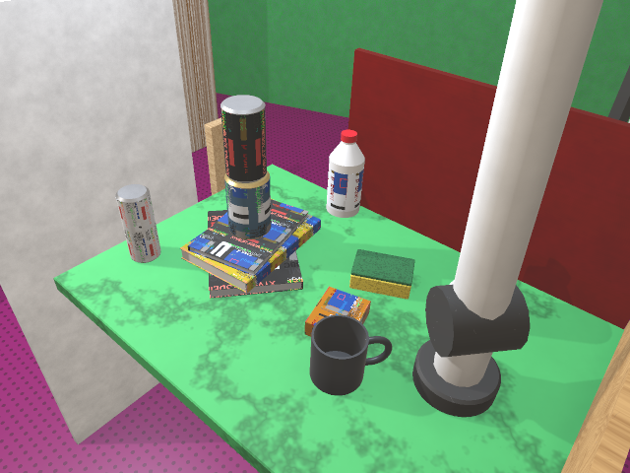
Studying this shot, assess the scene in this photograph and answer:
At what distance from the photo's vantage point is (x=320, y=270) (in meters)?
0.874

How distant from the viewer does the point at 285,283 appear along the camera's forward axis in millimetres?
819

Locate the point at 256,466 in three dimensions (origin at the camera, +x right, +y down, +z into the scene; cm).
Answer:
(-7.2, 28.3, 61.2)

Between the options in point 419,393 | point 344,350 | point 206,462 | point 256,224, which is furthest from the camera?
point 206,462

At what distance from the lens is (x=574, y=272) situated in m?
1.142

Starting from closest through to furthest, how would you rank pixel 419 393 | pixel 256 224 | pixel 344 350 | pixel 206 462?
pixel 419 393, pixel 344 350, pixel 256 224, pixel 206 462

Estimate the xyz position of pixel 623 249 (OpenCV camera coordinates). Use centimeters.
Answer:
(64.8, 2.8, 104.8)

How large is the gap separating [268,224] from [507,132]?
474 mm

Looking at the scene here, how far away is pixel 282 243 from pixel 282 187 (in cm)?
25.3

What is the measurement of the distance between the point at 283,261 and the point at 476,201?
413 millimetres

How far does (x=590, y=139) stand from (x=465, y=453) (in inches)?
27.43

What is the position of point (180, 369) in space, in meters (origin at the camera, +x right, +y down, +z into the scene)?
(-0.189, 0.186, 0.698)

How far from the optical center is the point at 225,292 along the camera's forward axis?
81.0cm

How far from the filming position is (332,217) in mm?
1004

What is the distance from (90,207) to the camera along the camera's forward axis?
120.7cm

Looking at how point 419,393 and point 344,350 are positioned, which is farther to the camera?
point 344,350

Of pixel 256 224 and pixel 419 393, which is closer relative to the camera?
pixel 419 393

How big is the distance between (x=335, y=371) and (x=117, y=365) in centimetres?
109.4

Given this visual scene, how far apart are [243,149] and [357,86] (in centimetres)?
64.4

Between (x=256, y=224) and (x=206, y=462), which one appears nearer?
(x=256, y=224)

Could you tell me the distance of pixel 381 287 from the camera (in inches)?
32.31

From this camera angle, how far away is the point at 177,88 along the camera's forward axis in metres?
1.261

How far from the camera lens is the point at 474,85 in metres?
1.093
